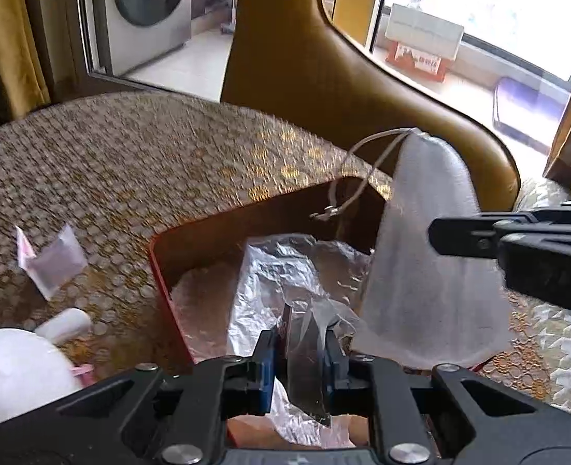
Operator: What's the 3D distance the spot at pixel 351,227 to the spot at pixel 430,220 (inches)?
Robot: 6.2 in
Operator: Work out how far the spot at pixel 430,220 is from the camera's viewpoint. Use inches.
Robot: 6.4 in
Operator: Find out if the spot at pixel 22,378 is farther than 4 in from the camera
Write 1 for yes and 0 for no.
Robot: 1
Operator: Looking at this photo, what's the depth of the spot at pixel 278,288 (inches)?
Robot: 9.5 in
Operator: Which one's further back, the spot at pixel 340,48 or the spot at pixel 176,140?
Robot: the spot at pixel 340,48
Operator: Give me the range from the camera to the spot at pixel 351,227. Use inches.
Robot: 12.6 in
